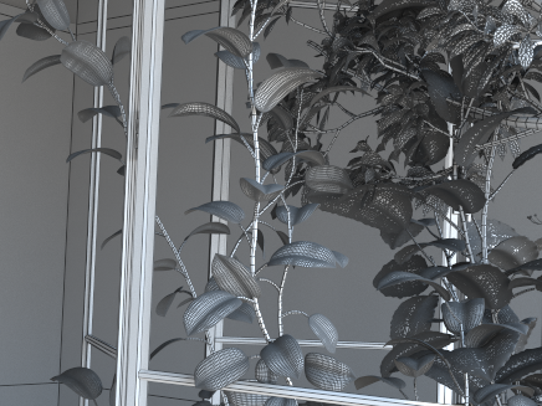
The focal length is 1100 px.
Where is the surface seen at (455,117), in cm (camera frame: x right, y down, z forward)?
(49, -23, 304)

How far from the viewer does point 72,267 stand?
1063cm

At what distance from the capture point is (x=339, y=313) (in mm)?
8878

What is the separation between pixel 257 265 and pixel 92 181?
6208mm

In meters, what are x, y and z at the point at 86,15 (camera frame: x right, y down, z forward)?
(-1.82, -1.85, 10.80)

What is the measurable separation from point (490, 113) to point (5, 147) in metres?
7.71

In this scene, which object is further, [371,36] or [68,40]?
[68,40]

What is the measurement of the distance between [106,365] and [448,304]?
8.13 meters

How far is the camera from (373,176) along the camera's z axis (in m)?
2.98

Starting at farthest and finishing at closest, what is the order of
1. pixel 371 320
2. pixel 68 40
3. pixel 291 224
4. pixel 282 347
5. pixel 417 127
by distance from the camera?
pixel 68 40, pixel 371 320, pixel 417 127, pixel 291 224, pixel 282 347

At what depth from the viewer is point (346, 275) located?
349 inches

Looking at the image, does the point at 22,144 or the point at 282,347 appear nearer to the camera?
the point at 282,347

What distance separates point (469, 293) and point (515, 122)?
0.46 m

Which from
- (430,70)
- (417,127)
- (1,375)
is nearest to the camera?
(417,127)

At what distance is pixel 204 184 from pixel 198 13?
156 centimetres

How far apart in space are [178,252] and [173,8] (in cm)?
776

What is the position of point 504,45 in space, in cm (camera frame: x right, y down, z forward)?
(45, -30, 221)

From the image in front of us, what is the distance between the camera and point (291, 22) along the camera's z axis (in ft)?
30.8

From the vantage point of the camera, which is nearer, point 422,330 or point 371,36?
point 371,36

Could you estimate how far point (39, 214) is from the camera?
410 inches

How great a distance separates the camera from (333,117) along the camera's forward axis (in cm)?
907

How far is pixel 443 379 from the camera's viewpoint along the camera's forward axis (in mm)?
2685

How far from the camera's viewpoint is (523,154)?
308cm
